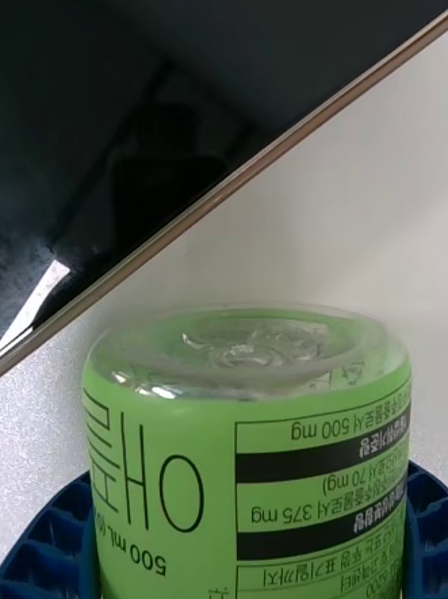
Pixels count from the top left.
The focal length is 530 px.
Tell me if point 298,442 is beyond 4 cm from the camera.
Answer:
yes
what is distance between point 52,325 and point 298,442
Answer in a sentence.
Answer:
The straight-line distance between point 52,325 and point 298,442 is 4.8 cm.
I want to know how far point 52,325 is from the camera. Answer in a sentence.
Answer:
Point 52,325 appears at a camera distance of 9.7 cm.
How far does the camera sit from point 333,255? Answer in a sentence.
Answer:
The estimated depth of point 333,255 from the camera is 13.9 cm.
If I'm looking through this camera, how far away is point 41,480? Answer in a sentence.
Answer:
The camera is separated from point 41,480 by 14.4 cm.
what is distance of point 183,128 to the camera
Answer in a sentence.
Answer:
From where the picture was taken, point 183,128 is about 9.2 cm away.
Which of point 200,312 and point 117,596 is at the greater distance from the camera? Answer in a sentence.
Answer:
Comparing how far point 200,312 and point 117,596 are from the camera, the farther is point 200,312.
